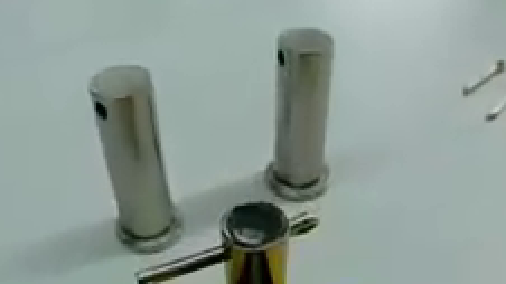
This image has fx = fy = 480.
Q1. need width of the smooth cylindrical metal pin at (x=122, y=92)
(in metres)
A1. 0.02 metres

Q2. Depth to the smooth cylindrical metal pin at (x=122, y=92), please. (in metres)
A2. 0.13 metres

